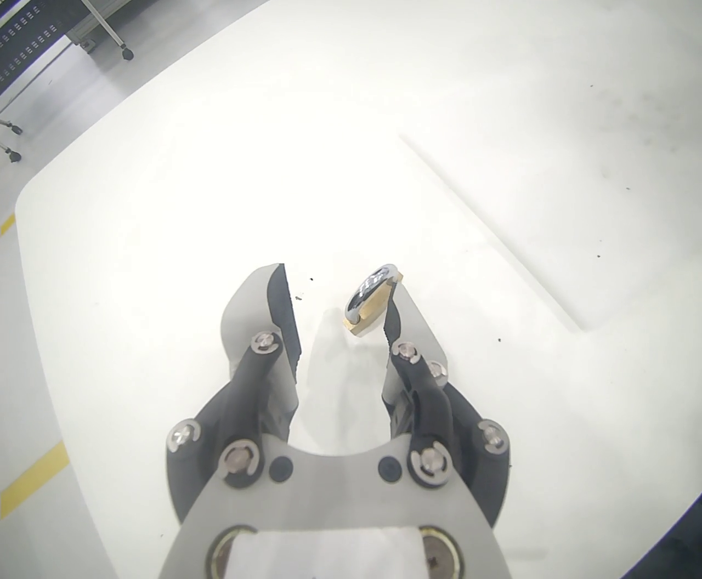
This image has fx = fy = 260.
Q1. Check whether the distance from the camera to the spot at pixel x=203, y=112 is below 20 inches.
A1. Yes

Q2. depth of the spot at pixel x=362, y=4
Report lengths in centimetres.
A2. 27.5 centimetres

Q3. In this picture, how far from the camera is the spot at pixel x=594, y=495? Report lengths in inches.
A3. 5.3 inches

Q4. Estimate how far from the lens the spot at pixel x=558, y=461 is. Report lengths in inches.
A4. 5.7 inches

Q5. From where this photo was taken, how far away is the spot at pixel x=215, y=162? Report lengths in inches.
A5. 9.8 inches

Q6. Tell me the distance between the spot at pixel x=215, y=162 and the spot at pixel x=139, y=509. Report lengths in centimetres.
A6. 29.4 centimetres

